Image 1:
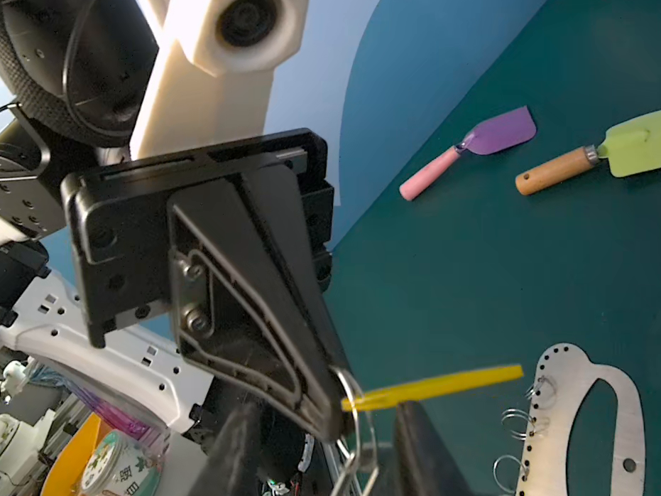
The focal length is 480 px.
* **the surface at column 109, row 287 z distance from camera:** 165 mm
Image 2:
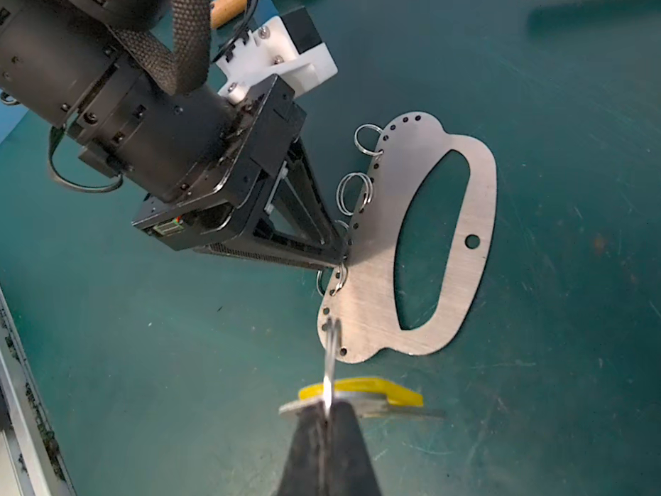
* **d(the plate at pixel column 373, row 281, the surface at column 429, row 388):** 61 mm
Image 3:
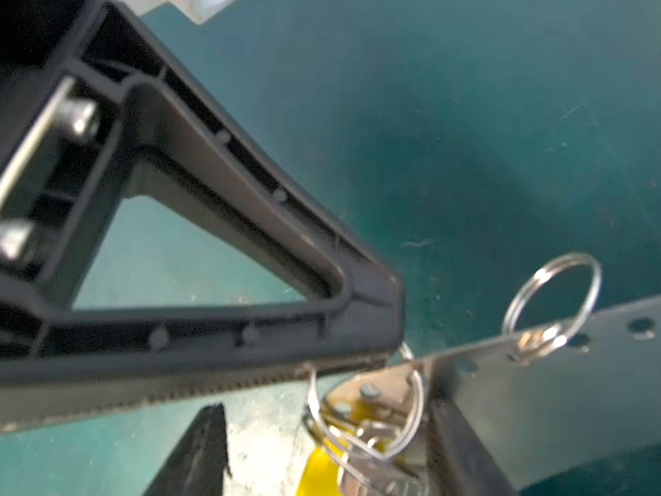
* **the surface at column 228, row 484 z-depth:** 181 mm
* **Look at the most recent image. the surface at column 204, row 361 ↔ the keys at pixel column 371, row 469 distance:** 50 mm
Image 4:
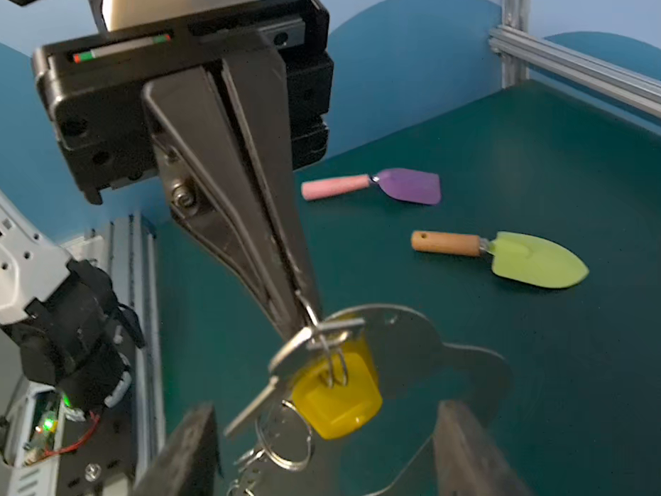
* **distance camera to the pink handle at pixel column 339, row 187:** 703 mm
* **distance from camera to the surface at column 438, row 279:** 568 mm
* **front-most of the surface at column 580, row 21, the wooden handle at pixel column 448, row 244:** the wooden handle at pixel column 448, row 244
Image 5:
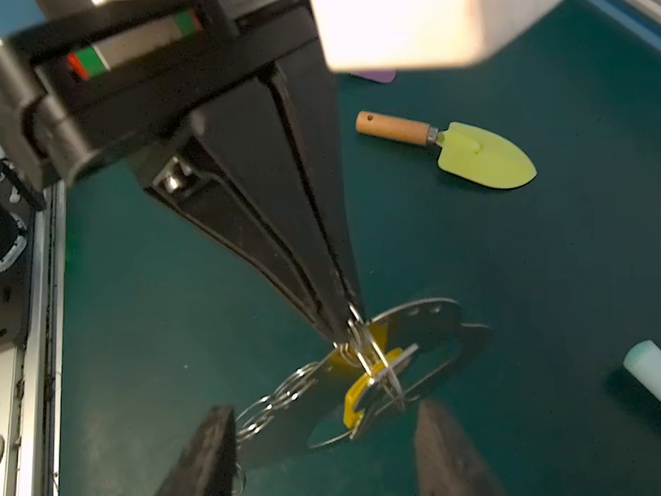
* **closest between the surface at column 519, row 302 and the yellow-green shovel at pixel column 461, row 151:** the surface at column 519, row 302
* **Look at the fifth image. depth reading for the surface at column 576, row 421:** 367 mm
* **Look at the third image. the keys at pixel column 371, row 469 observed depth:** 112 mm
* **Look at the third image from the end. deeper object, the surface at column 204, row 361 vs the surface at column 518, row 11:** the surface at column 518, row 11
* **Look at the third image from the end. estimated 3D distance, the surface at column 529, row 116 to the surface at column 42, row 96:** 142 mm
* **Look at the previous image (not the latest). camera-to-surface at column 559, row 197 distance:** 623 mm
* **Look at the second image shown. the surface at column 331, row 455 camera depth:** 84 mm
